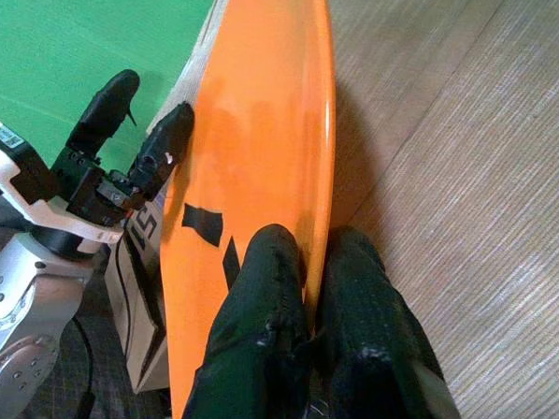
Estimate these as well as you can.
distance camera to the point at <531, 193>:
11.4 centimeters
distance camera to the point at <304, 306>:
6.9 centimeters
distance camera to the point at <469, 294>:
12.0 centimeters
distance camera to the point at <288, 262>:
7.5 centimeters
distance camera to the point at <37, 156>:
20.7 centimeters
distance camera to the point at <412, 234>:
13.7 centimeters
